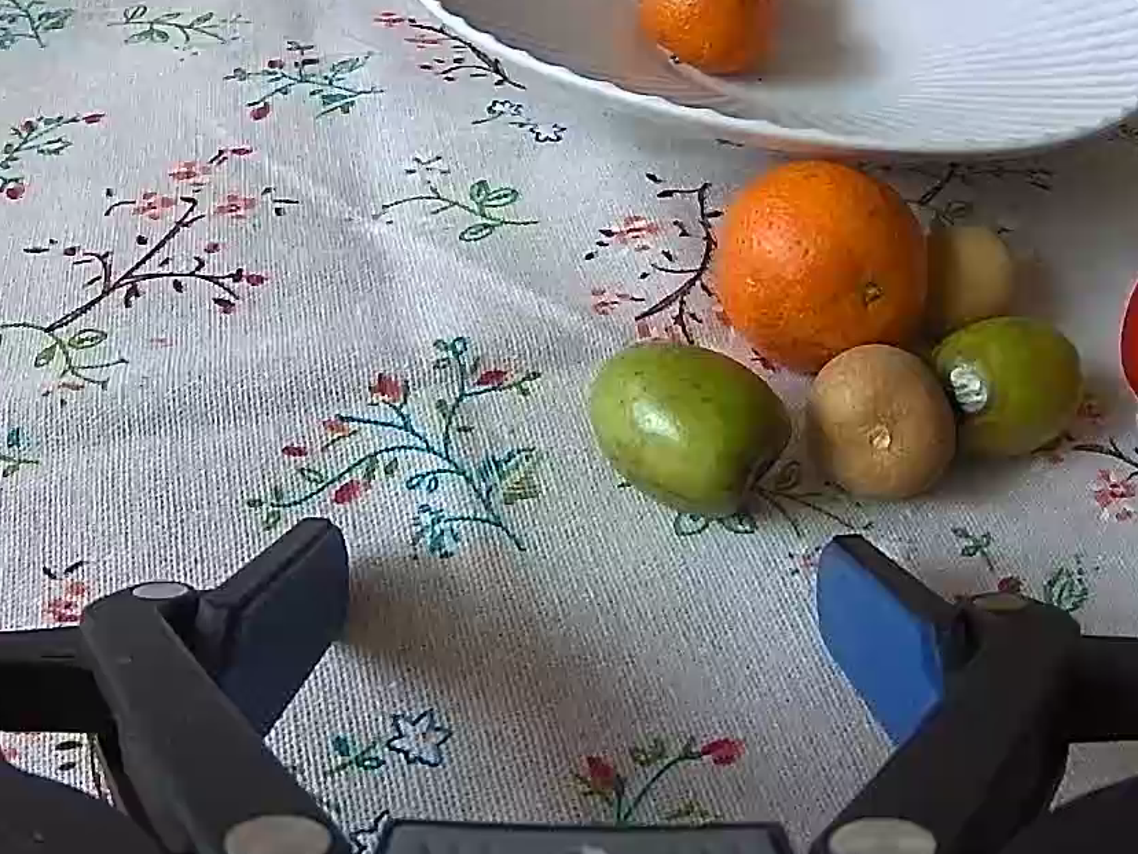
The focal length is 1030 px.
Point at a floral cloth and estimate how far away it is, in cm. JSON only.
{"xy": [135, 241], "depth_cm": 20.9}
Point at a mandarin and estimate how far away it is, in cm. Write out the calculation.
Position in the image: (822, 253)
Edges: (718, 266), (927, 266)
Apparent size = 927 - 718 = 209 px
Physical size ~ 4.0 cm
Depth = focal length * physical size / apparent size = 1030 * 4.0 / 209 = 19.7 cm
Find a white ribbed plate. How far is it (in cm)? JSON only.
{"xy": [944, 24], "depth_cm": 28.5}
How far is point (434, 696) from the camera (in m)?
0.143
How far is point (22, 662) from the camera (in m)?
0.087
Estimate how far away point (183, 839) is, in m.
0.060
